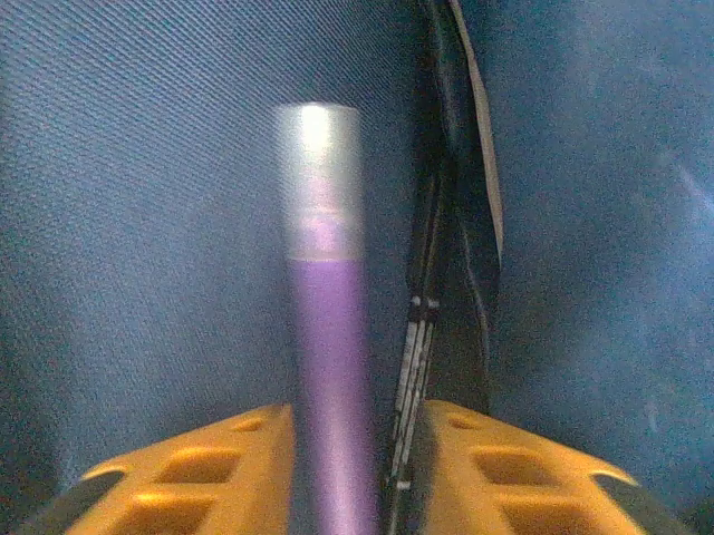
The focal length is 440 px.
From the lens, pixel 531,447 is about 0.071 metres away.
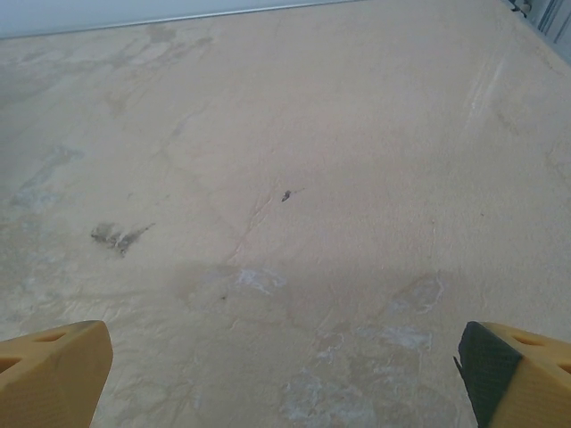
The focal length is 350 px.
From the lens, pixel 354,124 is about 0.239 metres away.
